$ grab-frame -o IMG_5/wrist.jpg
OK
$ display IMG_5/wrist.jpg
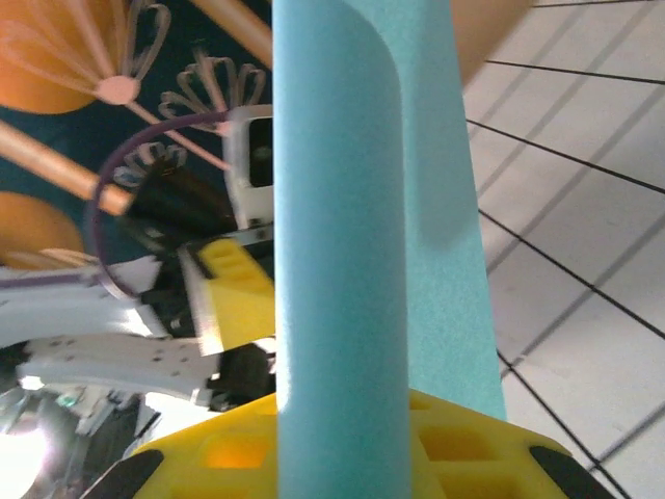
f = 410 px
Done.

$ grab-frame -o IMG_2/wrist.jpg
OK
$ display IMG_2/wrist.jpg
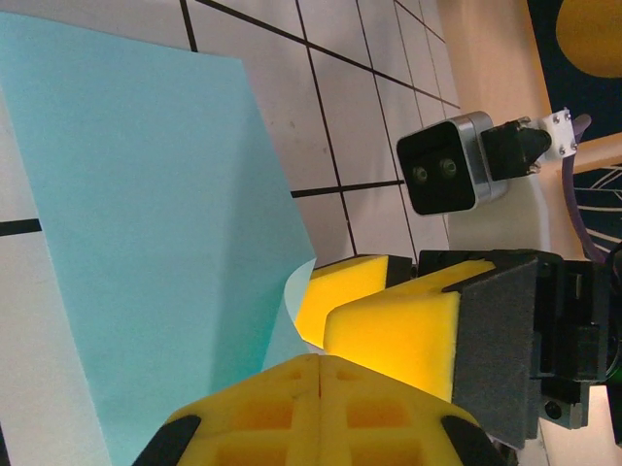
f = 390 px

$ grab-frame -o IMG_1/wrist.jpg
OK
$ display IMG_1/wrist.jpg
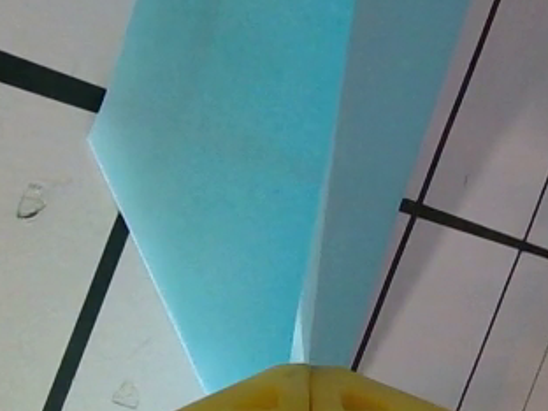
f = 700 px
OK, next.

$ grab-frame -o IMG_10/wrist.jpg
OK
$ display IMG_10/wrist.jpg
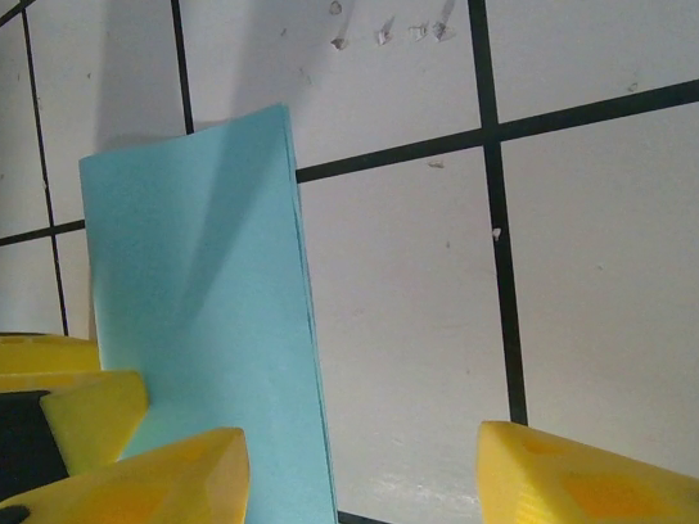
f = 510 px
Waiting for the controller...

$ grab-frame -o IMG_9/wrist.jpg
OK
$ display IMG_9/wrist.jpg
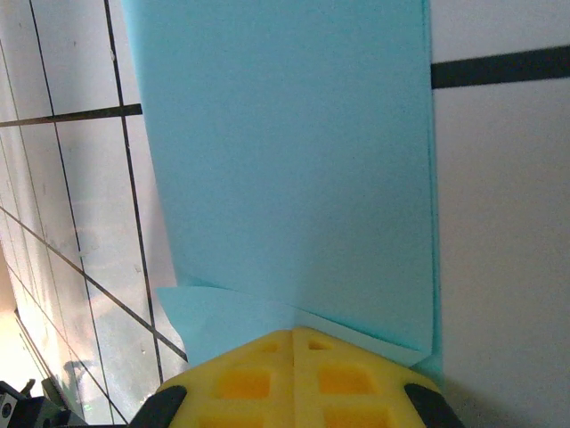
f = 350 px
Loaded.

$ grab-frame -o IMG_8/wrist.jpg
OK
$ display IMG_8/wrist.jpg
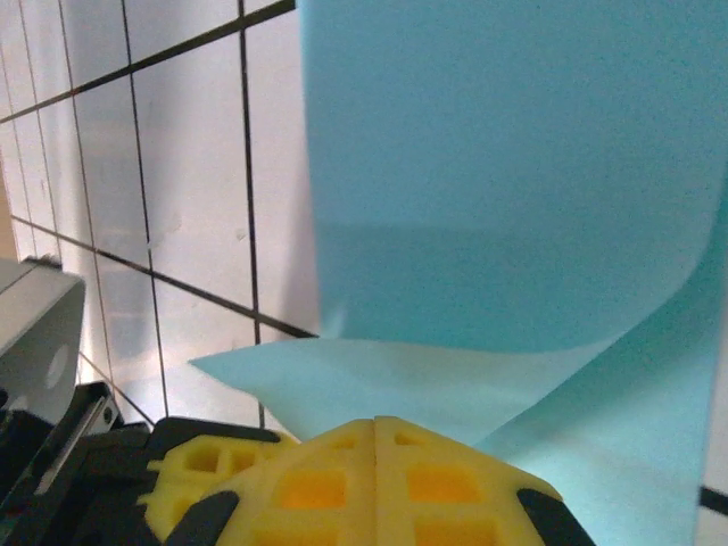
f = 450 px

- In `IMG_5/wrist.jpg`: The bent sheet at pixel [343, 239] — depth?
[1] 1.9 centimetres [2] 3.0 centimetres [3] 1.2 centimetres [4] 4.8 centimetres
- 4
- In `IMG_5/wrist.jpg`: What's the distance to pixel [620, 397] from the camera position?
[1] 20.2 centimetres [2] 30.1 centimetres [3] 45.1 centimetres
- 2
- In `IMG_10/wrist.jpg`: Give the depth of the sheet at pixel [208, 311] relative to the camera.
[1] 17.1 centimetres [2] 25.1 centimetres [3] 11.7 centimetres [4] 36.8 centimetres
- 1
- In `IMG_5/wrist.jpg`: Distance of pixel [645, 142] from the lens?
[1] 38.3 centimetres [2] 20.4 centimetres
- 1
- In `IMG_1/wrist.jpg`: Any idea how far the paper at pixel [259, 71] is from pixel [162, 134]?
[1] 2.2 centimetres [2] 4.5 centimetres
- 1
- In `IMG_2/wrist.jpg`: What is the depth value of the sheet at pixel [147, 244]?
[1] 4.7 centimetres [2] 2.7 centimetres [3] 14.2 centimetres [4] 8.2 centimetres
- 3
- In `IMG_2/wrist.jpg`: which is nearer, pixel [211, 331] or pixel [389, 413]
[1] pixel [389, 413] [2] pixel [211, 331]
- 1
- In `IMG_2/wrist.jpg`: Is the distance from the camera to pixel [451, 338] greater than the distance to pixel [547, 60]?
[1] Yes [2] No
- 2
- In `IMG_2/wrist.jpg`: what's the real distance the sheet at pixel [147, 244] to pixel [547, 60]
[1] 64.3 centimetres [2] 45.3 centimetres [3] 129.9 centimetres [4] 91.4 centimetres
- 1
